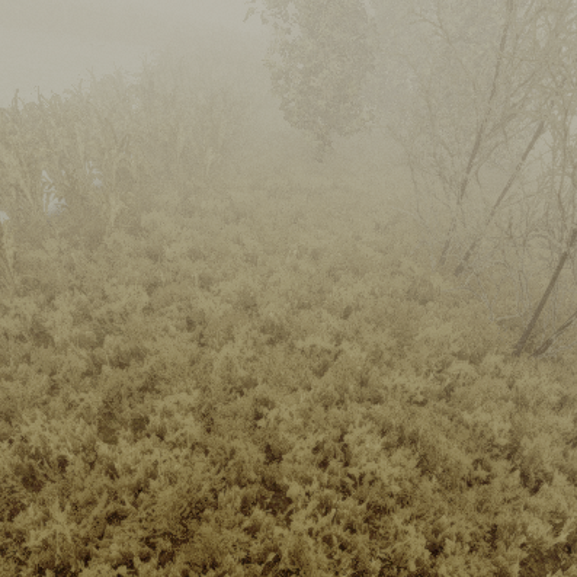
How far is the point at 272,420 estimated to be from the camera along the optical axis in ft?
18.6

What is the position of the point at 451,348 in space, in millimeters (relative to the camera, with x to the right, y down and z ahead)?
(2682, 986, 7317)

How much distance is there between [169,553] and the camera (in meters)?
4.64

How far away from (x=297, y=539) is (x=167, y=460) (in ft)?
5.45

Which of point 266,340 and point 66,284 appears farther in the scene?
point 66,284

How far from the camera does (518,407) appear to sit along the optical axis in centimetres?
627

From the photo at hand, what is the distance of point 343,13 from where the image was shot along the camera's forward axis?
42.5 feet

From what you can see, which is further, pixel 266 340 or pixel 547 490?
pixel 266 340

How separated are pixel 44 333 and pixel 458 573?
6.68 m

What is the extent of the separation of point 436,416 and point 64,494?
4458mm

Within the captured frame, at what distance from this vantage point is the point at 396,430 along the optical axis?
20.3 ft

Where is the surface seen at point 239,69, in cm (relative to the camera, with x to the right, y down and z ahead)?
(-196, -926, 2144)

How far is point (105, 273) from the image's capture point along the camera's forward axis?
828 cm

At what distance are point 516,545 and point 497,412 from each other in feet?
5.68

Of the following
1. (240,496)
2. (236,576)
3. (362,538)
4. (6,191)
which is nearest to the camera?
(236,576)

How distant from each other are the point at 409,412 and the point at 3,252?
6524 mm

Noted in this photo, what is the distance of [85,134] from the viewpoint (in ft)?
41.4

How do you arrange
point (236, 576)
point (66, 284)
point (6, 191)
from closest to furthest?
point (236, 576) → point (66, 284) → point (6, 191)

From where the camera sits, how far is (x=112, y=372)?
6.52m

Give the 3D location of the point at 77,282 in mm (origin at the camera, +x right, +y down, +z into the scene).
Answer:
(-3400, -43, 8106)

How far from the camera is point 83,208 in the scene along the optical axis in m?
10.4

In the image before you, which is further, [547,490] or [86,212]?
[86,212]

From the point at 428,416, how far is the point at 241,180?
8.10 meters
